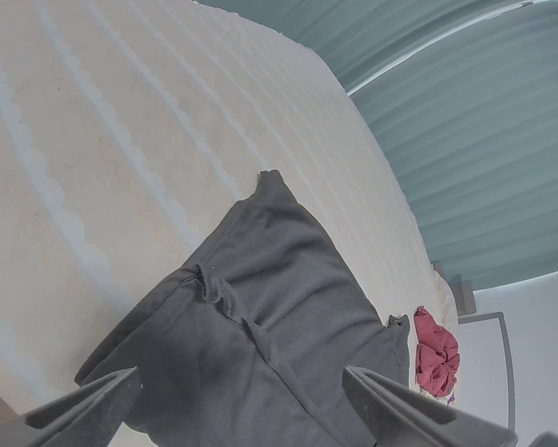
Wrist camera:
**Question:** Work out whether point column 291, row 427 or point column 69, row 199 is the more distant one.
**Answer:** Point column 291, row 427.

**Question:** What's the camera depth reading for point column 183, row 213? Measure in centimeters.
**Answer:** Approximately 18 centimetres.

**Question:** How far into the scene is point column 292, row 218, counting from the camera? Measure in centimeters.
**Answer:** Approximately 28 centimetres.

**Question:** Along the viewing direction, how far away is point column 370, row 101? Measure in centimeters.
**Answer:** Approximately 138 centimetres.

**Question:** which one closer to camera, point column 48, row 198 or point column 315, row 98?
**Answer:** Point column 48, row 198.

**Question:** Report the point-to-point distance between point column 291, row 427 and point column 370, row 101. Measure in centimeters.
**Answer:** Approximately 168 centimetres.

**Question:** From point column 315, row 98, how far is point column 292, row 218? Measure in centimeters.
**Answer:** Approximately 52 centimetres.

